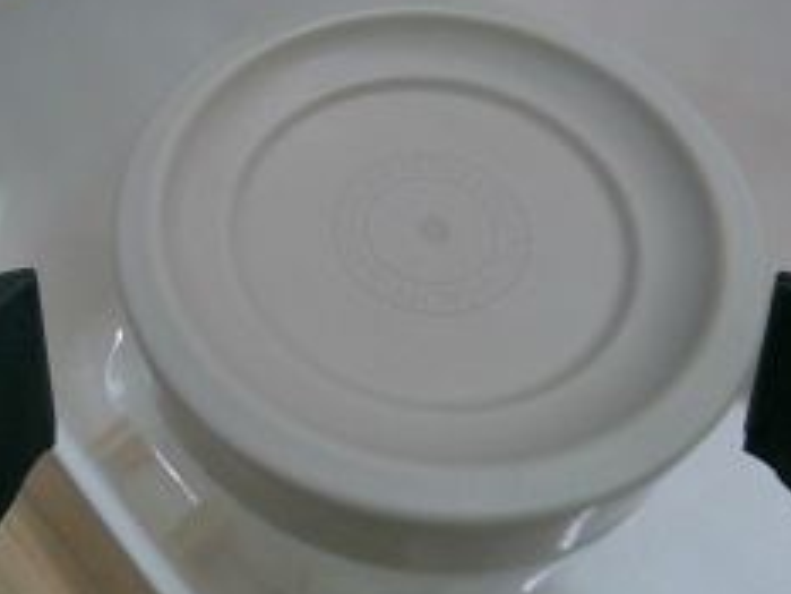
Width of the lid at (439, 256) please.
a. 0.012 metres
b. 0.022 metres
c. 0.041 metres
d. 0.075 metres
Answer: d. 0.075 metres
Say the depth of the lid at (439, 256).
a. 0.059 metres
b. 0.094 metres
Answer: b. 0.094 metres
